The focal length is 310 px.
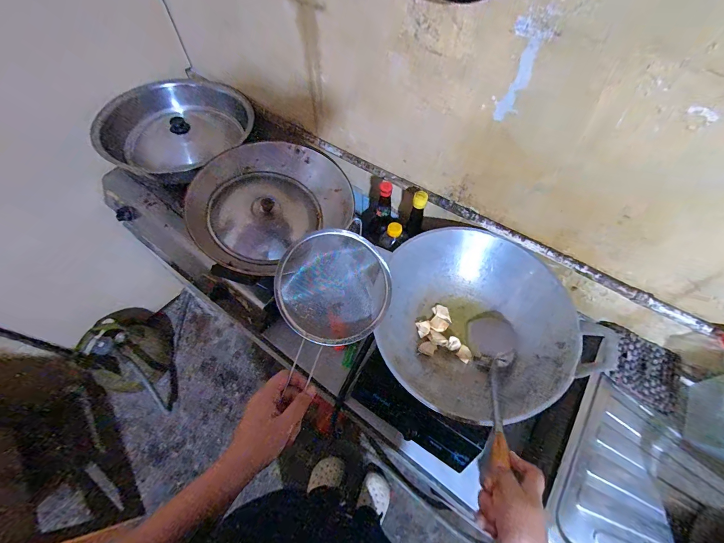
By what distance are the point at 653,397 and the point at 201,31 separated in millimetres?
1583

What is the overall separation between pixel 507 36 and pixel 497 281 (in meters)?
0.460

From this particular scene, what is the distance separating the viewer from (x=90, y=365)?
3.792ft

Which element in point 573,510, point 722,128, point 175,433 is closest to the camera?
point 722,128

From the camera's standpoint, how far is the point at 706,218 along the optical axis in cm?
47.5

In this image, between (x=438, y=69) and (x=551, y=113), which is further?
(x=438, y=69)

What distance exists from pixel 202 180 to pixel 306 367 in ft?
1.736

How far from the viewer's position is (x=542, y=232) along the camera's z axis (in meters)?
0.657

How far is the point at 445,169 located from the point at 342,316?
42.4 cm

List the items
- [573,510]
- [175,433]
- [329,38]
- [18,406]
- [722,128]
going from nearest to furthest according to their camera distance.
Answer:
1. [722,128]
2. [573,510]
3. [329,38]
4. [18,406]
5. [175,433]

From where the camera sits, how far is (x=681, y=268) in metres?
0.538

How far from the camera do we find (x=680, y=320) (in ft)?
1.867

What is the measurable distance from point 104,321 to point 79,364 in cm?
18.1

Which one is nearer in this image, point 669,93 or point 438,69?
point 669,93

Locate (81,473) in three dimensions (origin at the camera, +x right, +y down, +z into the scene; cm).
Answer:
(-100.0, 71.9, 111.3)

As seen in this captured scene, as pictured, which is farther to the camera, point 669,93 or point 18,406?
point 18,406

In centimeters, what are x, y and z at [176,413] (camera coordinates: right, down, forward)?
(-76.5, 58.7, 128.9)

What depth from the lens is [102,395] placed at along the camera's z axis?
117.7 cm

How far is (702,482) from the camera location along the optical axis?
1.778 feet

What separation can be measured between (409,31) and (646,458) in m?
0.885

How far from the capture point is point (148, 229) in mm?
955

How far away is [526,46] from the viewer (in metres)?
0.456

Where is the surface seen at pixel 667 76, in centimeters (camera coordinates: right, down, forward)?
(38.5, -24.6, 39.4)
